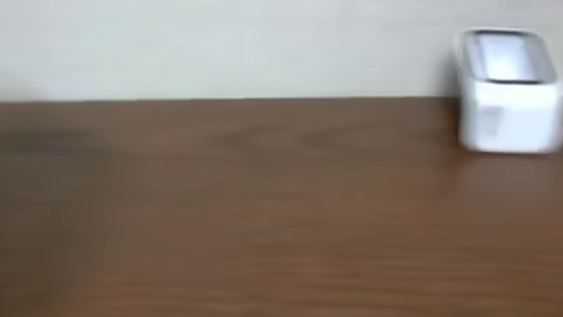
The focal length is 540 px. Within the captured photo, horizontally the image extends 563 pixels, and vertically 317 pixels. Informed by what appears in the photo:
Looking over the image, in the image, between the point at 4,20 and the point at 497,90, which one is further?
the point at 4,20

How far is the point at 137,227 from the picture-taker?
0.417 meters

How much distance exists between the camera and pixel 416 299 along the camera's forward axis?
1.108 feet

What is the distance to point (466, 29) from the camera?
1.903 ft

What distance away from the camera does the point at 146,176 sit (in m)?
0.483

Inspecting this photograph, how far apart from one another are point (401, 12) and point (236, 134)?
0.716ft

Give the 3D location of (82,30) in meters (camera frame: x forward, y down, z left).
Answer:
(0.598, -0.131, 0.202)

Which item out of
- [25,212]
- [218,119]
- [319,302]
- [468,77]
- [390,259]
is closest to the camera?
[319,302]

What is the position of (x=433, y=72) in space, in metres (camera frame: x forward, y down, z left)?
(0.604, -0.098, -0.173)

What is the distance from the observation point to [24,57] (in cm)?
61.2

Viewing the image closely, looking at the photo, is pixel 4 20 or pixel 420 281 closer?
pixel 420 281

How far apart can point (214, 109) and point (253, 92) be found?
0.053m

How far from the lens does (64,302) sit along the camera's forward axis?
35.2 centimetres

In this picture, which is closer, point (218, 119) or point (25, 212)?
point (25, 212)

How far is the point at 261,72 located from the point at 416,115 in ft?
0.582

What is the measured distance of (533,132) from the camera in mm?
481

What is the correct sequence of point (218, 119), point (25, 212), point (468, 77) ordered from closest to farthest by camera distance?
point (25, 212) < point (468, 77) < point (218, 119)

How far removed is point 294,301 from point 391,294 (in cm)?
6.3

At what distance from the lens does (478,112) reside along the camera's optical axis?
1.563ft

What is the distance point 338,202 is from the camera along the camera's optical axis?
43.6 centimetres

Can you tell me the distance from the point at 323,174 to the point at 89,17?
30.3 cm

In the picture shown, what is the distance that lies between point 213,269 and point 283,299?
2.21 inches

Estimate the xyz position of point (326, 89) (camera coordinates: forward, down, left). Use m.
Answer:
(0.618, -0.078, -0.053)
